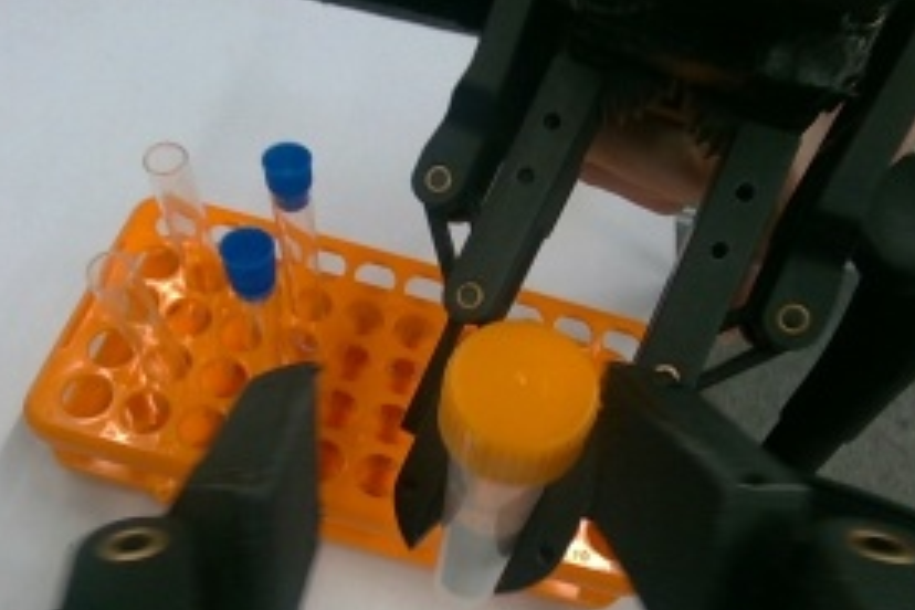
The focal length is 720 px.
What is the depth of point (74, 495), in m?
0.296
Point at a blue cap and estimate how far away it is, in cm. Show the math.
Location: (246, 246)
Endpoints: (246, 230), (246, 300)
Size in the image = 300 − 230 = 70 px
Actual size ≈ 2.1 cm
Distance from the camera = focal length × actual size / size in the image = 720 × 2.1 / 70 = 21.6 cm
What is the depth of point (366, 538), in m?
0.282
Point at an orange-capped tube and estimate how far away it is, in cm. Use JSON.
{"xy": [518, 402], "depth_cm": 10.0}
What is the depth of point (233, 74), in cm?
44.0
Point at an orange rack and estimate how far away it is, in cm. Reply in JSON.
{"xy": [127, 435], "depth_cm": 26.1}
